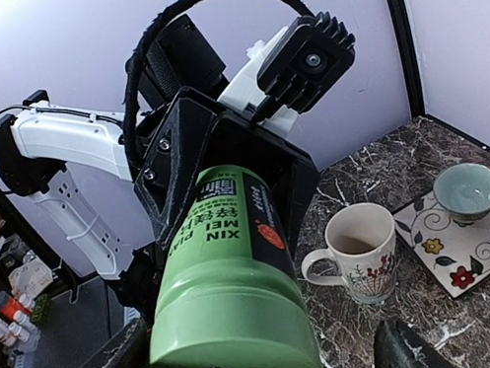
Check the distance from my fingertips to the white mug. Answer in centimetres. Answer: 39.0 cm
